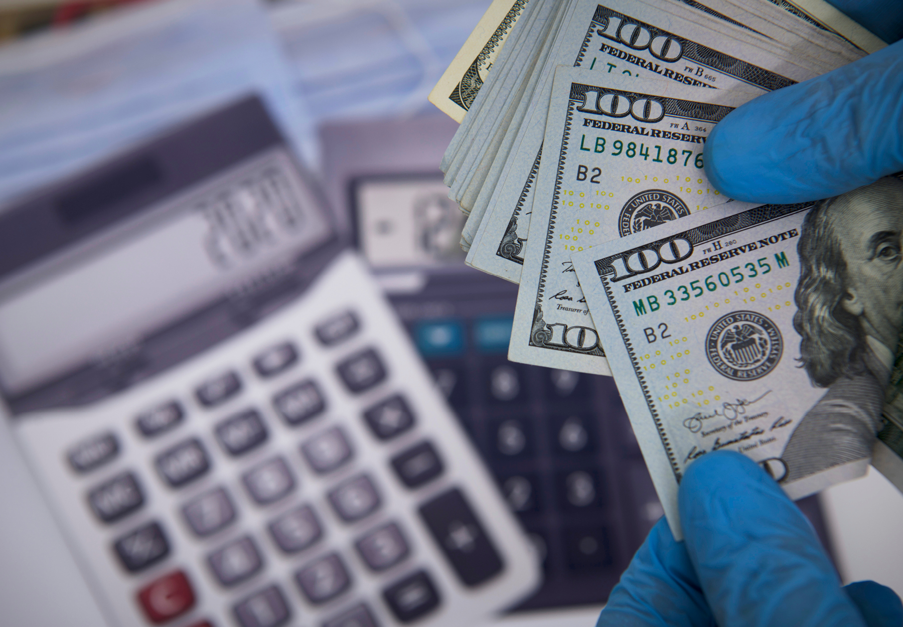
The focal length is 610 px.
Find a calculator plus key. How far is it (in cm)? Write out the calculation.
Location: (461, 537)
Opposite edges: (436, 497), (487, 579)
Apparent size = sqrt((487 - 436)**2 + (579 - 497)**2) = 97 px
Actual size ~ 2.6 cm
Distance = focal length * actual size / apparent size = 610 * 2.6 / 97 = 16.4 cm
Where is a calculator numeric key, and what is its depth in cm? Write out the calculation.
Location: (296, 529)
Opposite edges: (273, 539), (319, 520)
Apparent size = sqrt((319 - 273)**2 + (539 - 520)**2) = 50 px
Actual size ~ 1.3 cm
Distance = focal length * actual size / apparent size = 610 * 1.3 / 50 = 15.9 cm
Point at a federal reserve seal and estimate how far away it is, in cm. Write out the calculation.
Location: (744, 345)
Opposite edges: (705, 345), (783, 346)
Apparent size = sqrt((783 - 705)**2 + (346 - 345)**2) = 78 px
Actual size ~ 1.7 cm
Distance = focal length * actual size / apparent size = 610 * 1.7 / 78 = 13.3 cm
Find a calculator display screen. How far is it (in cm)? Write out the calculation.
Location: (407, 222)
Opposite edges: (354, 203), (460, 240)
Apparent size = sqrt((460 - 354)**2 + (240 - 203)**2) = 112 px
Actual size ~ 3.3 cm
Distance = focal length * actual size / apparent size = 610 * 3.3 / 112 = 18.0 cm
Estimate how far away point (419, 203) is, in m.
0.182
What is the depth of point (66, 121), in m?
0.190
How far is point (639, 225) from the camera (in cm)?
13.0
